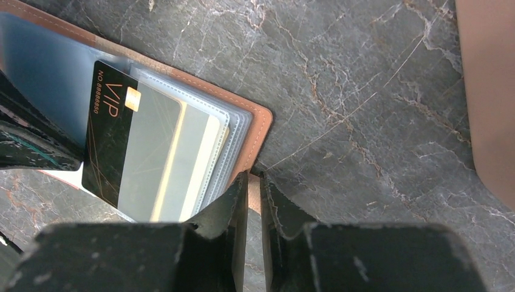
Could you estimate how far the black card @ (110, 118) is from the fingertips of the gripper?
8.4 cm

